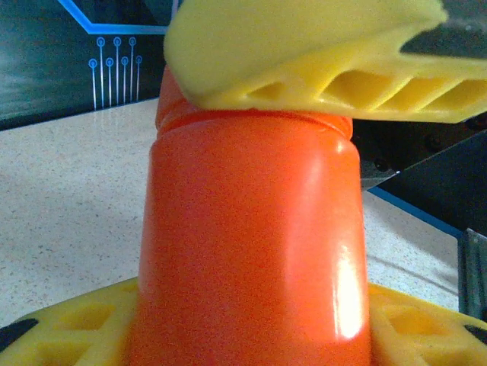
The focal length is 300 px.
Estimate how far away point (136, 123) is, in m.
0.597
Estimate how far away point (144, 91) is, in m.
0.707
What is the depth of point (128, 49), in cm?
61.9
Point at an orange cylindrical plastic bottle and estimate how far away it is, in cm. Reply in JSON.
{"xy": [253, 276], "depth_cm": 5.0}
